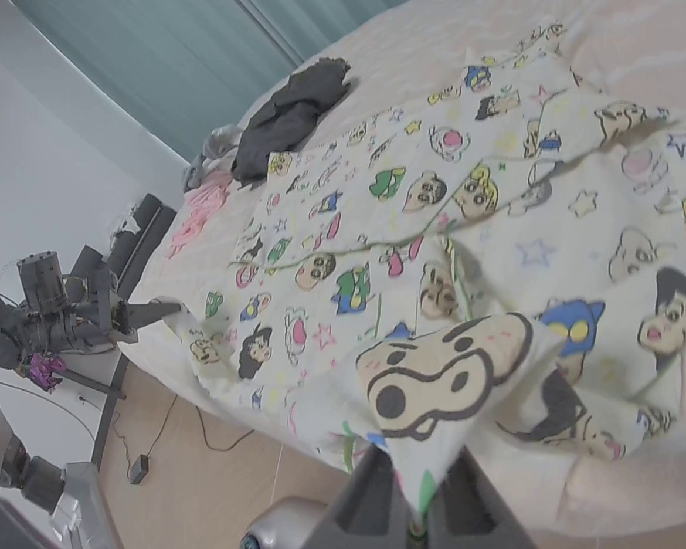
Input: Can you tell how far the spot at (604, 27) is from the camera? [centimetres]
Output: About 18 cm from the camera.
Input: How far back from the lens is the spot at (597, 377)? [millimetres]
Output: The depth is 110 mm.
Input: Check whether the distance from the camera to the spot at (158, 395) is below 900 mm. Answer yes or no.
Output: no
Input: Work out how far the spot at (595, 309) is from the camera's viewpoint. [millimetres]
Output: 123 mm or so.
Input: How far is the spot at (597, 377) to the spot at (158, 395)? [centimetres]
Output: Looks like 204 cm.
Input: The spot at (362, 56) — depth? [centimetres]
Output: 76 cm from the camera.
